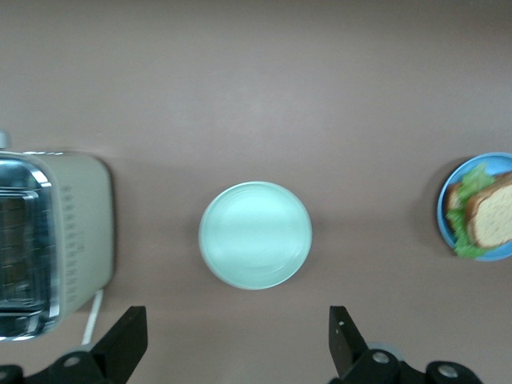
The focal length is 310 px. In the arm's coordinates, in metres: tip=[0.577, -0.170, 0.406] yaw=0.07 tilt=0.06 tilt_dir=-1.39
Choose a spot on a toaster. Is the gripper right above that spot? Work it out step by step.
Toaster: pixel (56, 194)
Spot straight below the gripper: (251, 196)
Gap right in the image ≈ -0.252 m
Gap up in the image ≈ 0.035 m
Image right, in the arm's axes = (cos(yaw), sin(yaw)) = (cos(0.07), sin(0.07)) = (0.998, 0.070)
Image up, in the arm's axes = (-sin(yaw), cos(yaw)) = (-0.070, 0.998)
Move = gap right × image right + gap up × image up = -0.252 × (0.998, 0.070) + 0.035 × (-0.070, 0.998) = (-0.254, 0.017) m
Target = tip + move = (0.577, -0.170) + (-0.254, 0.017) = (0.323, -0.153) m
Distance to move = √((-0.254)² + 0.017²) = 0.255 m
Lined up (within 0.02 m)? 0.255 ≥ 0.02, so no
